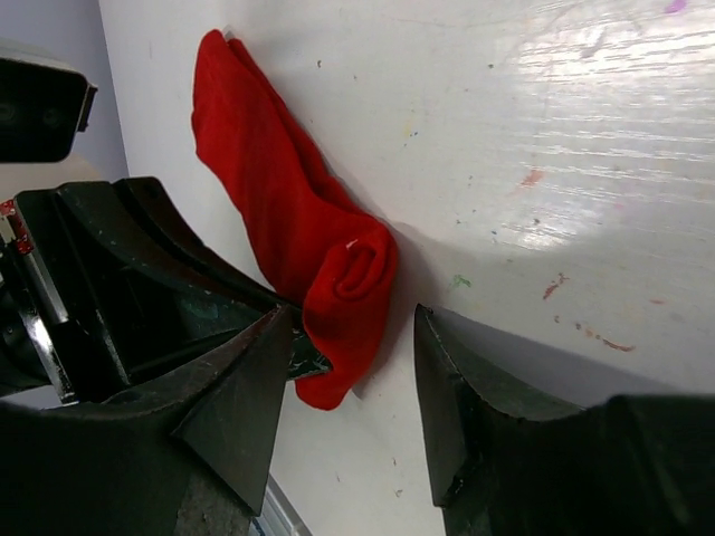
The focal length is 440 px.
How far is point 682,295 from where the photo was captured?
3.36 inches

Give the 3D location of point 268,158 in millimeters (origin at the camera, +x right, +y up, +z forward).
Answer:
(-44, 48, 196)

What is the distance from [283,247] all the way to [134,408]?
132 mm

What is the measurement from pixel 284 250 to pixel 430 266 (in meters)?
0.079

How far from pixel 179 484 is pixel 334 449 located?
18.0 cm

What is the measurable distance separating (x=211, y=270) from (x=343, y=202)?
0.063m

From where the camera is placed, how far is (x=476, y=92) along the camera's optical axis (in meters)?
0.115

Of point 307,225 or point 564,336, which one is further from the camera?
point 307,225

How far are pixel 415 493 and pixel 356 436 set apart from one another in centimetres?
4.1

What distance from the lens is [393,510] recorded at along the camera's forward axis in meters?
0.194

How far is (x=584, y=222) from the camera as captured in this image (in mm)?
98

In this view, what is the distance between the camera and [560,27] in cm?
9.4

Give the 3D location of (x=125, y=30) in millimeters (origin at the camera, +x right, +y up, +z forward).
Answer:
(-241, 235, 434)

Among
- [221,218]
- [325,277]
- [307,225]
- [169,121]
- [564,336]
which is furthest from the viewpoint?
[169,121]

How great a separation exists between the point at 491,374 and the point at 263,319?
0.070 m

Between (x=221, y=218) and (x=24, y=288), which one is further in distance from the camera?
(x=221, y=218)

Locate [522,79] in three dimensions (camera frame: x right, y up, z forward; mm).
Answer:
(37, 44, 104)

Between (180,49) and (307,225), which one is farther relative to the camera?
(180,49)

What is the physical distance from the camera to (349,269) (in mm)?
155

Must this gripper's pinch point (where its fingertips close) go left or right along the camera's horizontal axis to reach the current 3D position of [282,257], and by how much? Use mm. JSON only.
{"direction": "left", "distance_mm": 33}

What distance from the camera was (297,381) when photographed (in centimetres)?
18.2

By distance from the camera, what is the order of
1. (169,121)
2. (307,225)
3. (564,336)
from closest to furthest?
(564,336) → (307,225) → (169,121)

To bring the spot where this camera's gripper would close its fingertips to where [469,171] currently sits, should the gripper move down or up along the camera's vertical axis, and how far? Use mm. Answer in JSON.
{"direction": "up", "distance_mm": 45}

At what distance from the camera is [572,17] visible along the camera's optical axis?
0.091 meters

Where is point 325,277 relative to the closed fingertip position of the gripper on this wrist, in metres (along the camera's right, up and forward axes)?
(-0.009, 0.014, 0.007)

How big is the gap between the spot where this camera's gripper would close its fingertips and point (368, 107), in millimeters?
73

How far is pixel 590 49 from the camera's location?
90mm
